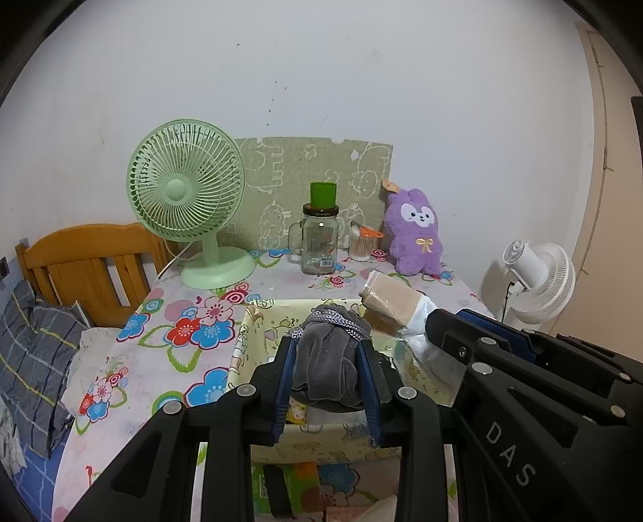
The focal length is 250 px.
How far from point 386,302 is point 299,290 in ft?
1.153

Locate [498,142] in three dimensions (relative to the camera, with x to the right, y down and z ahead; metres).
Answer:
(0.535, -0.422, 0.526)

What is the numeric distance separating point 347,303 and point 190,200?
0.284 metres

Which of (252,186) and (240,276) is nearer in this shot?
(240,276)

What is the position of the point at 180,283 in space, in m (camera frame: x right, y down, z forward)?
(-0.307, 0.006, 0.467)

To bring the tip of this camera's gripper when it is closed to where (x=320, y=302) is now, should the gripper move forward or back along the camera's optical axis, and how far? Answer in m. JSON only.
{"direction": "forward", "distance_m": 0.143}

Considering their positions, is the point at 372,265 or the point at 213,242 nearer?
the point at 213,242

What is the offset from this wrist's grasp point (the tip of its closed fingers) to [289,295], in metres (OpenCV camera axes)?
(-0.063, -0.007, 0.325)

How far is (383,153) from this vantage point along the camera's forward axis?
1.775ft

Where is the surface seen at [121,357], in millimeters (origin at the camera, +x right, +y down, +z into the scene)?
(-317, 121, 276)

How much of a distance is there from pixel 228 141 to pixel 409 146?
44.1 cm

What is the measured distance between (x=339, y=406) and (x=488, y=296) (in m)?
0.969

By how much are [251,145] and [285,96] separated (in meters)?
0.143

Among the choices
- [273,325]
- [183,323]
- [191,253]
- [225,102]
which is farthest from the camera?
[191,253]

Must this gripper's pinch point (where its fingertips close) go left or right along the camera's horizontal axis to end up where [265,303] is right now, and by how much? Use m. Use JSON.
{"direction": "left", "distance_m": 0.064}

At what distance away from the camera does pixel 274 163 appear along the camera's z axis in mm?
527

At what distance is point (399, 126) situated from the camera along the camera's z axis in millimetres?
505

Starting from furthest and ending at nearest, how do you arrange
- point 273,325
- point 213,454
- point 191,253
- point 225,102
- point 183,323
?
point 191,253 → point 225,102 → point 183,323 → point 273,325 → point 213,454

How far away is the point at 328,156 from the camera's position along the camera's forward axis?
533mm

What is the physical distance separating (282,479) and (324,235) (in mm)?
416

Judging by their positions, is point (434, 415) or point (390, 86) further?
point (390, 86)

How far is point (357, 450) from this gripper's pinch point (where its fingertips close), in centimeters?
12.2

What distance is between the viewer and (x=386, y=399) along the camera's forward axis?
70mm

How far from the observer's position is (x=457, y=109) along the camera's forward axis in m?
0.479

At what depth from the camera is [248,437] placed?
0.062 metres

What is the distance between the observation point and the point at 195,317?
1.255 feet

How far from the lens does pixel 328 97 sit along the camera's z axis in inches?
17.95
